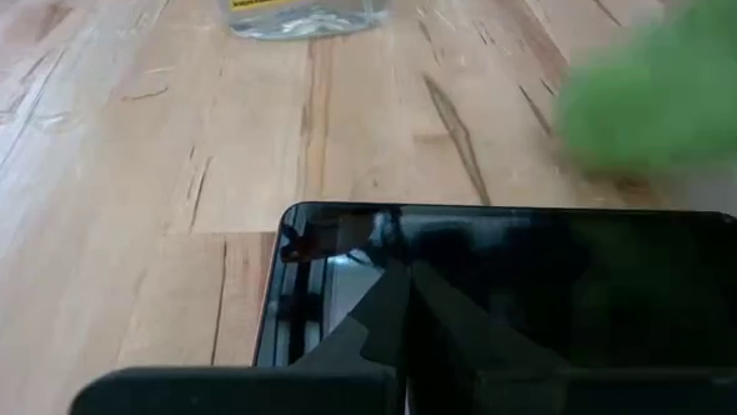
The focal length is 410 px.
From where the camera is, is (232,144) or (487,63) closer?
(232,144)

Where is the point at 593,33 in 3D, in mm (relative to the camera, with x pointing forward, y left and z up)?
(199, -112, 86)

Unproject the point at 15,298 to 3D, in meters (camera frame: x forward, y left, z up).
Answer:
(0.105, 0.092, -0.024)

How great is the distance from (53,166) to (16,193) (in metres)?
0.013

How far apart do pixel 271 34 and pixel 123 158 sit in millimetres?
91

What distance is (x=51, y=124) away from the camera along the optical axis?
0.147 meters

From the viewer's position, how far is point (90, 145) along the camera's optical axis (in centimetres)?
14.1

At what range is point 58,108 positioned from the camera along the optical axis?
0.502ft

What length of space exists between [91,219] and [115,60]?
0.088 meters

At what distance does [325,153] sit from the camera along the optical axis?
0.142m

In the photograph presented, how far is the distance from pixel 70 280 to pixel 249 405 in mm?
101

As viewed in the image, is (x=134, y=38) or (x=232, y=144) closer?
(x=232, y=144)

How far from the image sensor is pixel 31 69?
0.168 m

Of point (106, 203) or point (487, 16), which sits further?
point (487, 16)

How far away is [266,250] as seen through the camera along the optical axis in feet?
0.381

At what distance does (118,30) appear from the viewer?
189mm

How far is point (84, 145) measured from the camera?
5.53 inches
